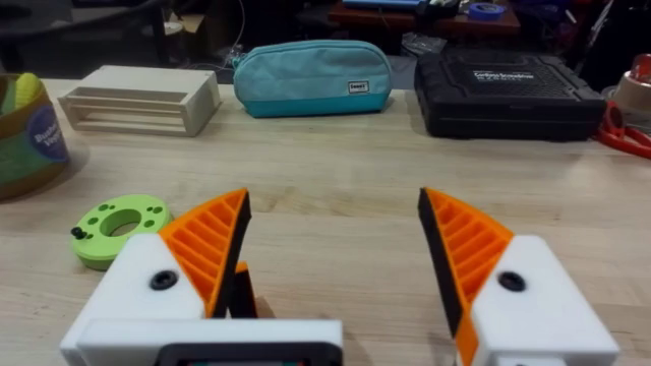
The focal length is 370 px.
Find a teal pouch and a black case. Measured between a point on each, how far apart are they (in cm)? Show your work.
Teal pouch: at (312, 75), depth ≈ 54.3 cm
Black case: at (506, 94), depth ≈ 49.2 cm
Gap across the image ≈ 26.1 cm
Depth gap = 54.3 − 49.2 = 5.1 cm
Distance = √(gap across the image² + depth gap²) = √(26.1² + 5.1²) = 26.6 cm
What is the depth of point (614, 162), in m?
0.475
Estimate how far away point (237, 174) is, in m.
0.457
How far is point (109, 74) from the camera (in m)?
0.559
